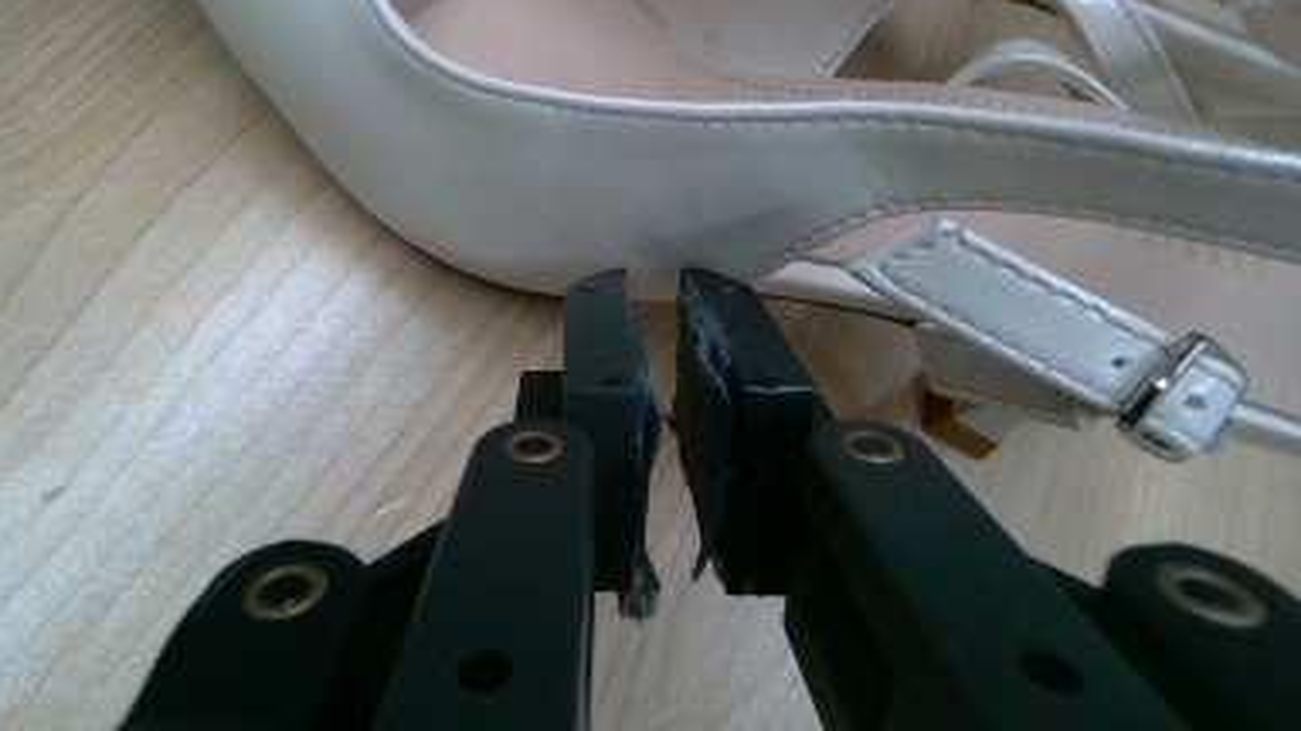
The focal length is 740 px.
Query: how long is the thing, the buckled strap at pixel (1153,382)
Measure in metres. No need to be exact. Return JSON.
Result: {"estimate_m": 0.04}
Query: How far off is the shoe at pixel (497,86) from whoever took this picture in metres? No need to be exact. Return JSON.
Result: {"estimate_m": 0.10}
Query: Along the viewing direction, how far away is the buckled strap at pixel (1153,382) in metres? No need to be exact. Return JSON.
Result: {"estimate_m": 0.09}
